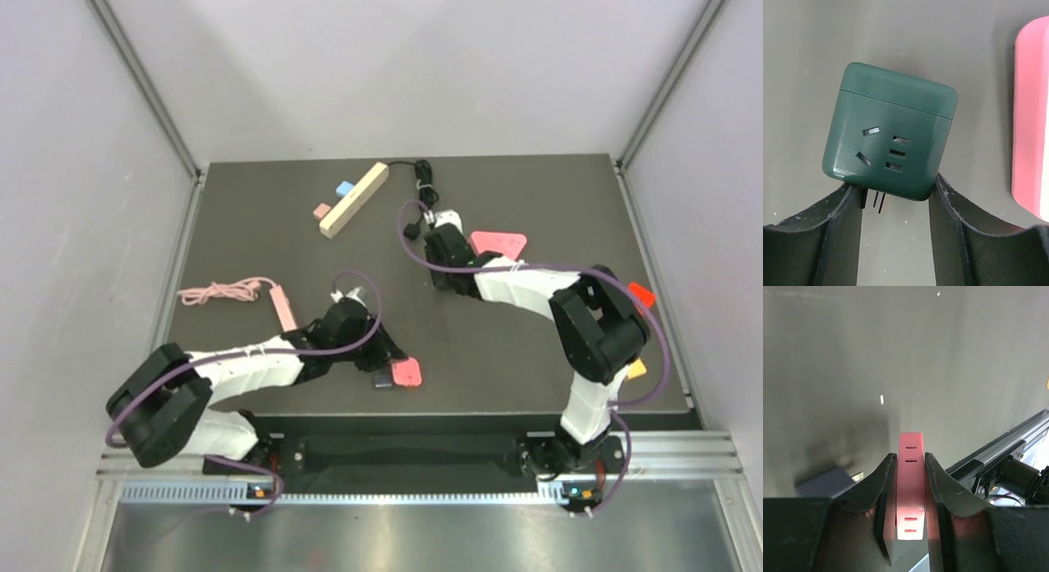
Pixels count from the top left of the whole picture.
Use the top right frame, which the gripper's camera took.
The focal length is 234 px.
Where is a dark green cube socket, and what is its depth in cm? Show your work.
Pixel: (890, 137)
Edge pixels: (833, 117), (943, 147)
Apparent size = sqrt((943 - 833)^2 + (147 - 117)^2) = 114 px
Real size: about 5.6 cm
Depth = focal length * real size / apparent size = 234 * 5.6 / 114 = 11.5 cm
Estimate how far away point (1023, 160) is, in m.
0.17
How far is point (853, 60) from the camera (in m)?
0.17
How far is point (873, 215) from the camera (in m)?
0.10
